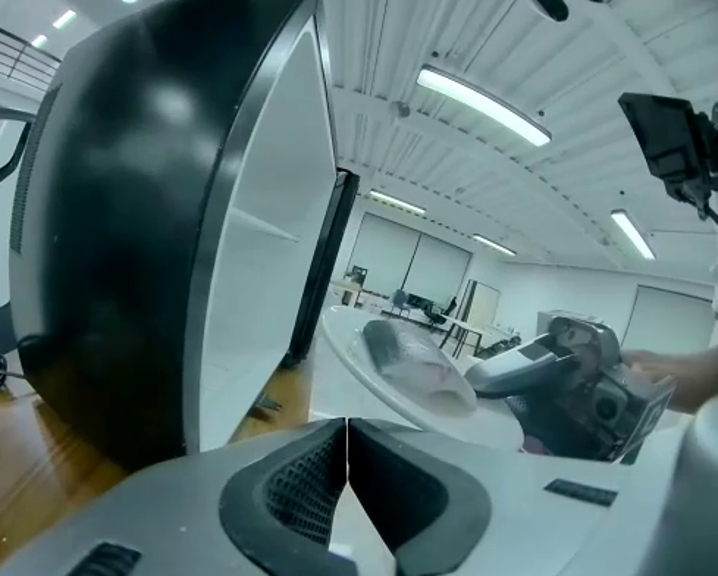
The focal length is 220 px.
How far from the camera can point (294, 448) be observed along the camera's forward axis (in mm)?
67

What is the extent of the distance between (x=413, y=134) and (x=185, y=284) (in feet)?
11.655

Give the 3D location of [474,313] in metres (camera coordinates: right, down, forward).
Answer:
(2.748, 0.565, 4.931)

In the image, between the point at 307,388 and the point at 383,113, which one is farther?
the point at 383,113

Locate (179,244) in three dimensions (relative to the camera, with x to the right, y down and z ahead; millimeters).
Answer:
(-98, -27, 102)

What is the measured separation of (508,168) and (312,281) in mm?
3678

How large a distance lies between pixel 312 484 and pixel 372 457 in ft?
0.090

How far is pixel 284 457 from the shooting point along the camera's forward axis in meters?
0.060

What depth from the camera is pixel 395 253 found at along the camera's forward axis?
16.145ft

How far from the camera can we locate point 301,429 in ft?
0.272

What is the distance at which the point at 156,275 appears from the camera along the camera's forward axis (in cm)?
10.0

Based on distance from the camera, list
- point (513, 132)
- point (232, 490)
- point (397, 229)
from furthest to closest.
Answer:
point (397, 229)
point (513, 132)
point (232, 490)

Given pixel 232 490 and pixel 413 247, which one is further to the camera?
pixel 413 247

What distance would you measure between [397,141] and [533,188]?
7.360ft

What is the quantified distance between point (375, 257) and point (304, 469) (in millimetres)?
4876

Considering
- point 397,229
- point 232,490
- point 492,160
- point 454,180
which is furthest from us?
point 397,229

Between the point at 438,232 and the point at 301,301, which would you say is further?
the point at 438,232

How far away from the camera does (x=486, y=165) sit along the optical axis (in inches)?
114.49

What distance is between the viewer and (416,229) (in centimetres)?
495.0

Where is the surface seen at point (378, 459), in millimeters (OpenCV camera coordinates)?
(9, 69, 74)

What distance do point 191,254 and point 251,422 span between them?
0.995 ft

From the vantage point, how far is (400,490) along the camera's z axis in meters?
0.061

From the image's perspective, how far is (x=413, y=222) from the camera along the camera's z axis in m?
4.934
